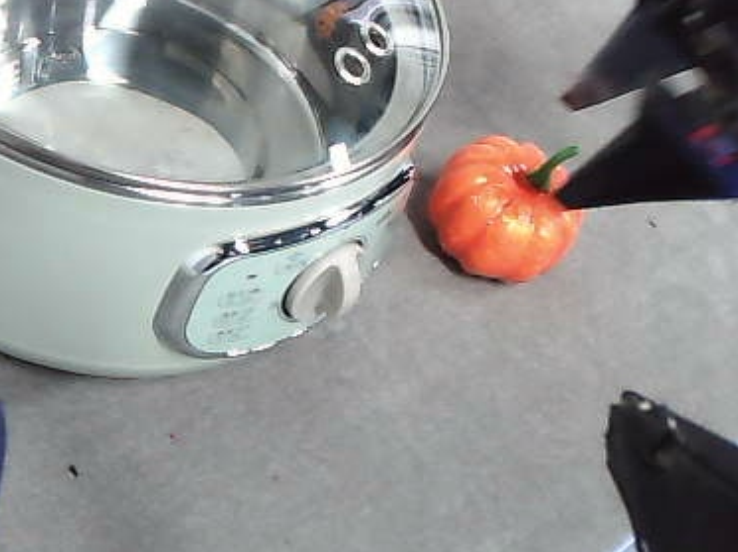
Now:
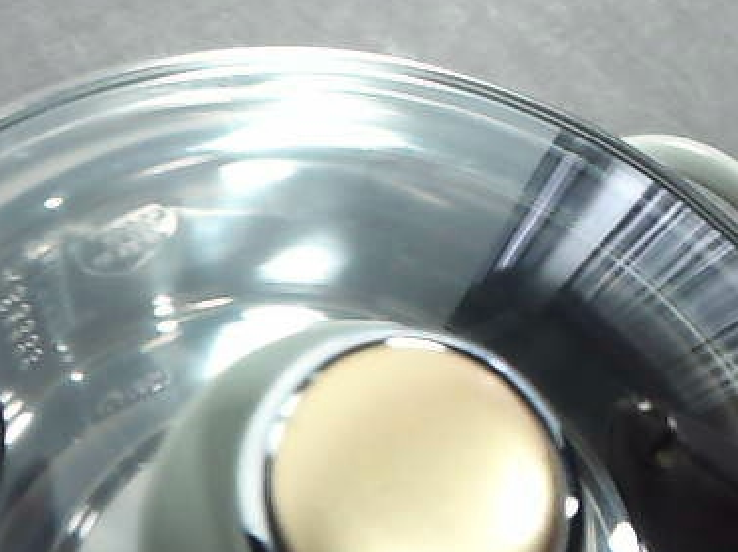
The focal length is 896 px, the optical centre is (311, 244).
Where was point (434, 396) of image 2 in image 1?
out of view
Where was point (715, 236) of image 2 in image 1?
out of view
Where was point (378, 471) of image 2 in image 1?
out of view
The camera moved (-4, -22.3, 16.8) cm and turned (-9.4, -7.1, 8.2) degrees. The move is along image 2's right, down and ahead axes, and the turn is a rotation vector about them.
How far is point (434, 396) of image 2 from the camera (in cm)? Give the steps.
Match in image 1: out of view, so can't triangulate
Depth ≈ 12.7 cm
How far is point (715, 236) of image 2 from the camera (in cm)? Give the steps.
Match in image 1: out of view, so can't triangulate
Depth ≈ 21.9 cm
